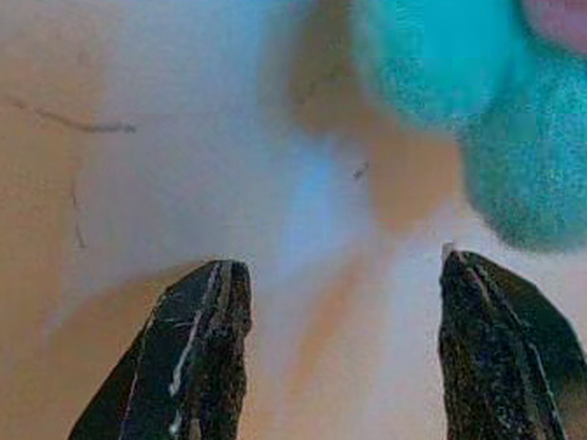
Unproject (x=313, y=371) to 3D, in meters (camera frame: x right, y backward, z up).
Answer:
(0.004, -0.153, -0.032)

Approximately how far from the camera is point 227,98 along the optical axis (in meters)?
0.098

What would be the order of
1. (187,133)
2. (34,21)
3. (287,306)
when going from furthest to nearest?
(287,306) > (187,133) > (34,21)

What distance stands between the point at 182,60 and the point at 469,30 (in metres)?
0.036

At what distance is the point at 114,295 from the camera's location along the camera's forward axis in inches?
4.41

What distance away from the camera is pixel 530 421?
2.93 inches

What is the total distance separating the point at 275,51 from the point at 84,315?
0.051 m

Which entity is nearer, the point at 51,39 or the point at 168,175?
the point at 51,39

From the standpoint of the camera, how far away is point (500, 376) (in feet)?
0.265

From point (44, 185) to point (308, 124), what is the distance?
4.0 centimetres

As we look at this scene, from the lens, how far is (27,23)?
0.078 metres

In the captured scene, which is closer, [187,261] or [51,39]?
[51,39]

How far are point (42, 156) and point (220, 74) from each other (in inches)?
1.01

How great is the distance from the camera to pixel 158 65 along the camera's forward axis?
90mm

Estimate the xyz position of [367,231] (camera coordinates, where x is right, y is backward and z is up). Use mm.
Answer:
(14, -133, -2)

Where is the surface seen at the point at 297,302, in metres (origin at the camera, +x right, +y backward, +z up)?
(0.001, -0.136, -0.016)

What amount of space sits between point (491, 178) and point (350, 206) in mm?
37

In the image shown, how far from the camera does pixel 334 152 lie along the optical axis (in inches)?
4.54

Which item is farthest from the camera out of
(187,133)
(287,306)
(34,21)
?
(287,306)

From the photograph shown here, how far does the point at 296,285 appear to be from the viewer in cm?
13.2

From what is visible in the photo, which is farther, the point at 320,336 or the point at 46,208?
the point at 320,336

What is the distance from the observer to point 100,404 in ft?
0.254
